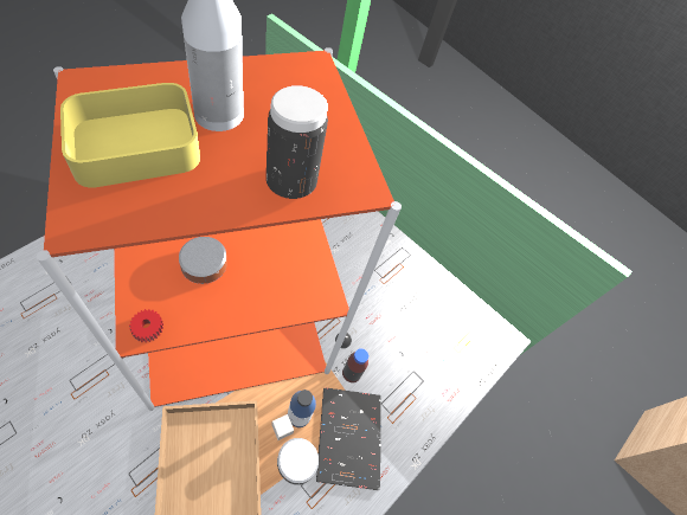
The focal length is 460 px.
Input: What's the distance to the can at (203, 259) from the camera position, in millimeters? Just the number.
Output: 806
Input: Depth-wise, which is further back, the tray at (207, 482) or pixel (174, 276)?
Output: tray at (207, 482)
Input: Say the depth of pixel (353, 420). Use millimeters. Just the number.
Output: 1047
